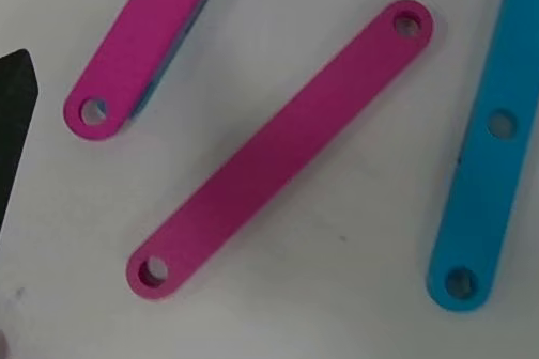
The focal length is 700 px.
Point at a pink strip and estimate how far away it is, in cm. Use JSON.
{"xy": [387, 44], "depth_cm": 22.5}
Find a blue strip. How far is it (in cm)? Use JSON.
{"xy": [478, 209], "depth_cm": 21.1}
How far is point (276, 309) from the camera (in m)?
0.217
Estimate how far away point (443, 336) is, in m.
0.212
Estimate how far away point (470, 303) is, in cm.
20.6
